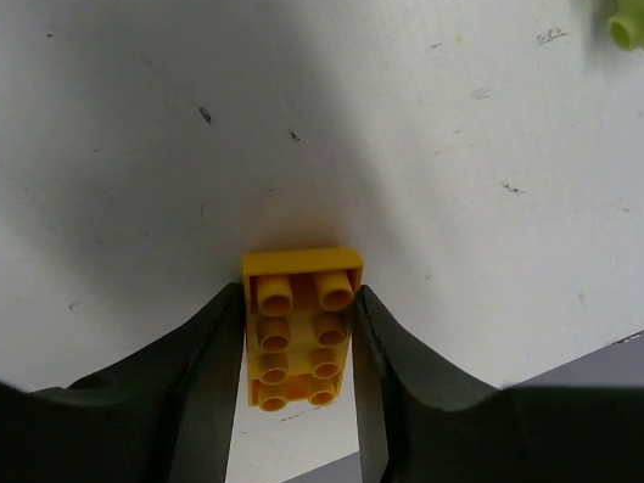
Question: I need to know which of the orange lego @ x=300, y=342 and the point at x=447, y=349 is farther from the camera.
Answer: point at x=447, y=349

Question: How far from the camera would you say the point at x=526, y=237 is, in meters? Leave out the unit.
Answer: 0.162

Question: Which lies at a shorter distance from the camera: the point at x=216, y=18 or the point at x=500, y=219?
Answer: point at x=216, y=18

Question: Which of the point at x=532, y=230 and the point at x=185, y=16 is at the front, depth-wise?
Answer: point at x=185, y=16

Question: Along the viewing direction, how far away is the point at x=569, y=231, in meters? Leave out the unit.
Answer: 0.164

Question: How much distance lies between the orange lego @ x=300, y=342 and the point at x=569, y=231, point to point, in meters? Leave out the unit.
Answer: 0.101

